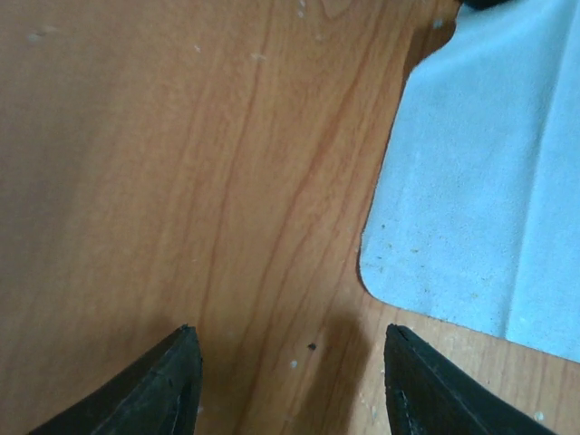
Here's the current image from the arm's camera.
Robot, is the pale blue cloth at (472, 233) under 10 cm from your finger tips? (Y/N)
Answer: Y
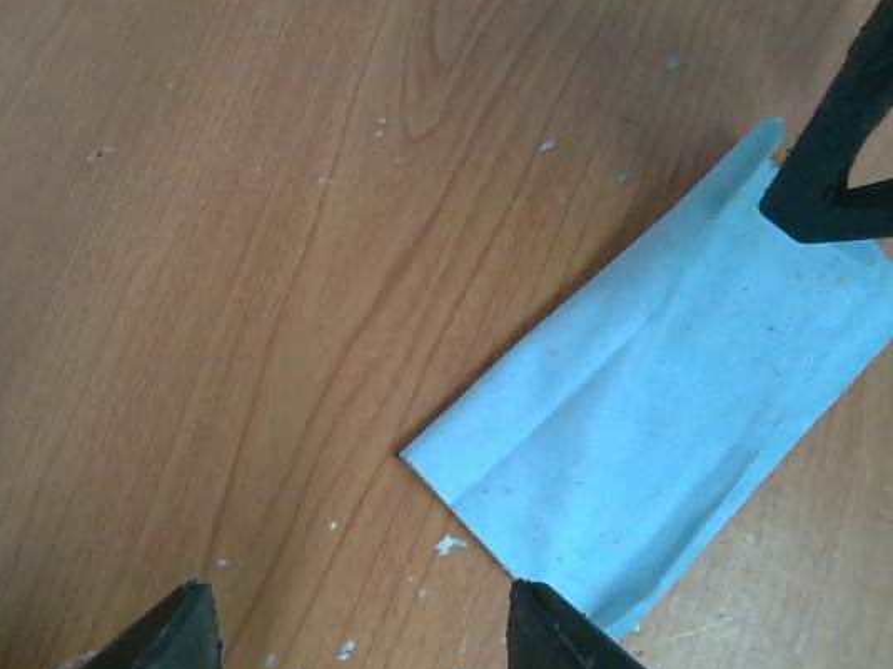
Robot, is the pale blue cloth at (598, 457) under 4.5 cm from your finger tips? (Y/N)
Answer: N
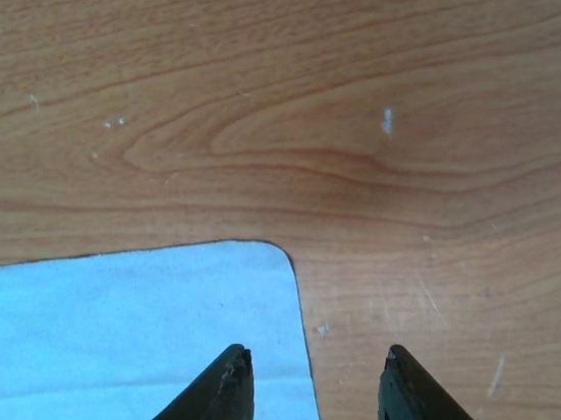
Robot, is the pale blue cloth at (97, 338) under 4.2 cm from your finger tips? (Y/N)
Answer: N
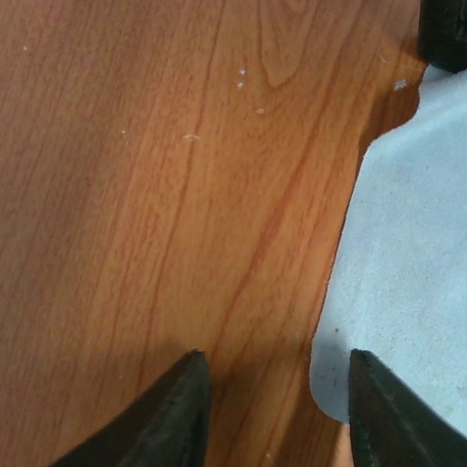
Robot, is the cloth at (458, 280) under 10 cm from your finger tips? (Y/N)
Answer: Y
